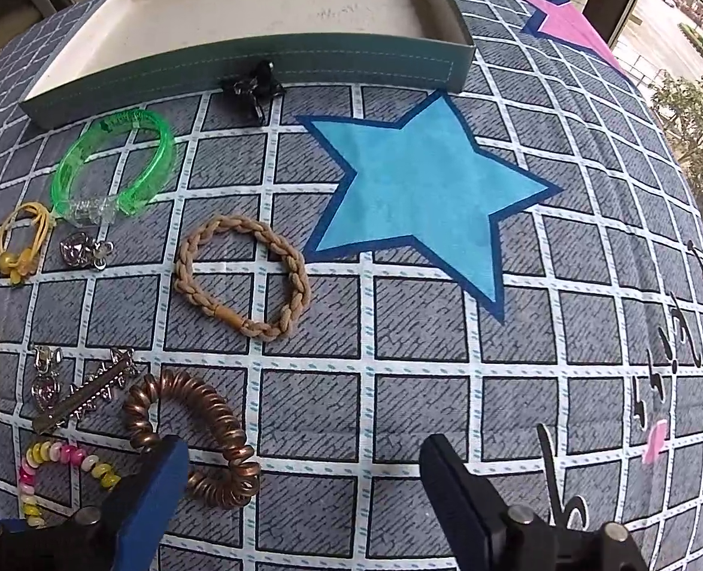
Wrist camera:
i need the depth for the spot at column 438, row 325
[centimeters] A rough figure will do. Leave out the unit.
14
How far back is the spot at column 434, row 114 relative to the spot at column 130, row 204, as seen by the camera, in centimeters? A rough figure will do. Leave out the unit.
3
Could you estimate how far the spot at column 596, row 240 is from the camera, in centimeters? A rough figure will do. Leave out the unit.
16
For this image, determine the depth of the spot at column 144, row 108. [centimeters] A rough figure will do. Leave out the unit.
18
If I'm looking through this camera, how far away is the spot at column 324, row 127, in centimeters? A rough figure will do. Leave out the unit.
18
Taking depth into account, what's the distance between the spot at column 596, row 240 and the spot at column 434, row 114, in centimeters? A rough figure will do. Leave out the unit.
11
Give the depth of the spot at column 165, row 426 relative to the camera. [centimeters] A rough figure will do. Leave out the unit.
12
